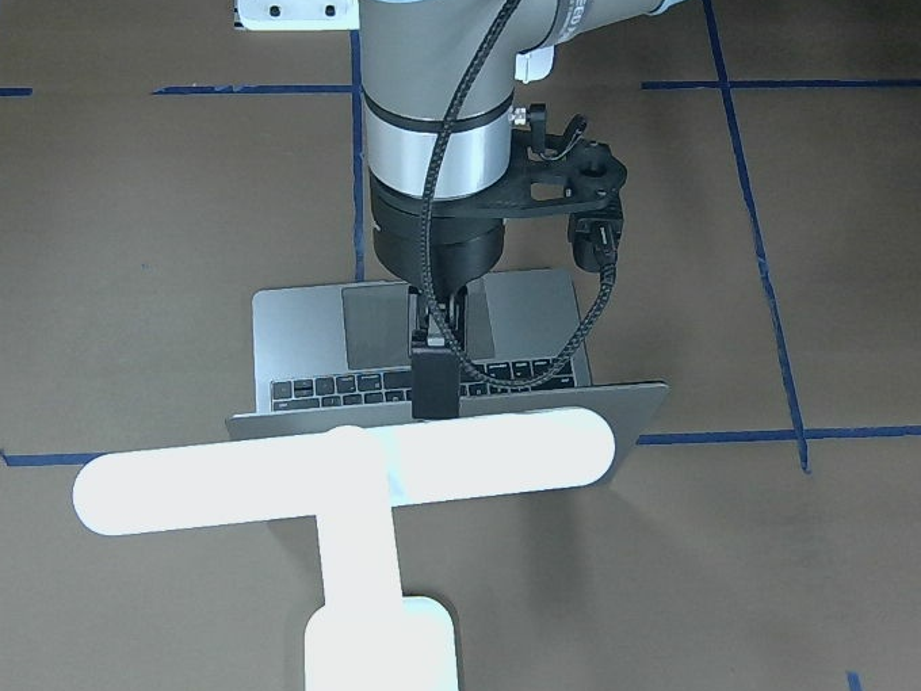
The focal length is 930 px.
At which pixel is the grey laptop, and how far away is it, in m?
(335, 357), 0.861 m
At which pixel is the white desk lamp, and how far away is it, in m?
(386, 671), 0.435 m
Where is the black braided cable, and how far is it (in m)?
(424, 217), 0.483 m
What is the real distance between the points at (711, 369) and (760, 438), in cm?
7.7
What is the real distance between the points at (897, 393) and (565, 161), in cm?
55.1
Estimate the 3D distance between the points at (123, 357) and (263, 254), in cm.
16.4
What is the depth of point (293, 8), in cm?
101.9
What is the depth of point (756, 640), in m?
0.782
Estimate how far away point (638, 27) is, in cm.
105.4
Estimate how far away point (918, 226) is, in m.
0.961
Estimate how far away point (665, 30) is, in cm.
105.4
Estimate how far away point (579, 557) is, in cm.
80.7
